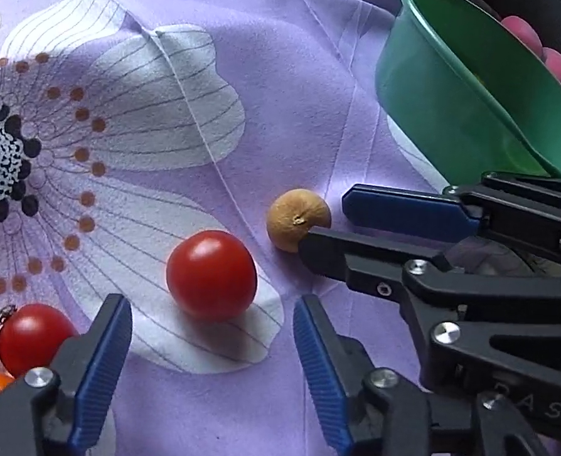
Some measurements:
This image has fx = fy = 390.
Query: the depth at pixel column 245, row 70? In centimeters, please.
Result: 17.7 cm
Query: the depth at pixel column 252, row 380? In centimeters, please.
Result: 13.5 cm
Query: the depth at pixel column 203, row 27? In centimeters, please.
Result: 17.2 cm
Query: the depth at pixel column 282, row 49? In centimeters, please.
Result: 18.8 cm
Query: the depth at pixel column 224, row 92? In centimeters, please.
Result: 16.9 cm
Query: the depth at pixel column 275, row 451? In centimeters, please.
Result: 12.2 cm
